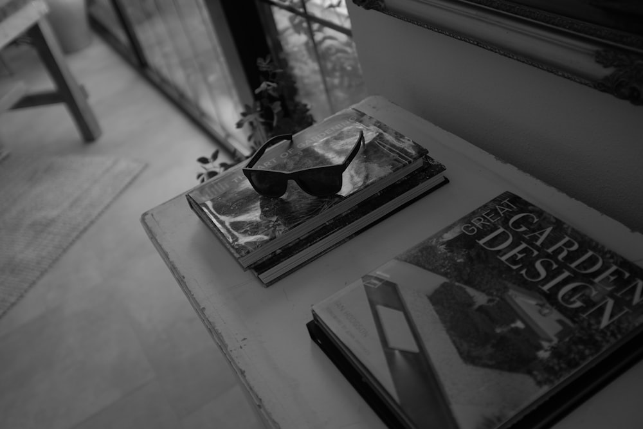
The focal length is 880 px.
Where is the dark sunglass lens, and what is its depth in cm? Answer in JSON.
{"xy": [320, 181], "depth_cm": 114.3}
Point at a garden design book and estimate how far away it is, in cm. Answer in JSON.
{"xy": [299, 208], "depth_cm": 115.4}
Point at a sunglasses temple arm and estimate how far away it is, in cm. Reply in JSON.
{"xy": [266, 146], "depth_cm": 124.5}
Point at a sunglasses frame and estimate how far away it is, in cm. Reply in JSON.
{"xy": [297, 172], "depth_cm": 113.9}
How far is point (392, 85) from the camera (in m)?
1.447
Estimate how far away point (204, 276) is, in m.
1.173
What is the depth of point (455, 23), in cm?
118.2
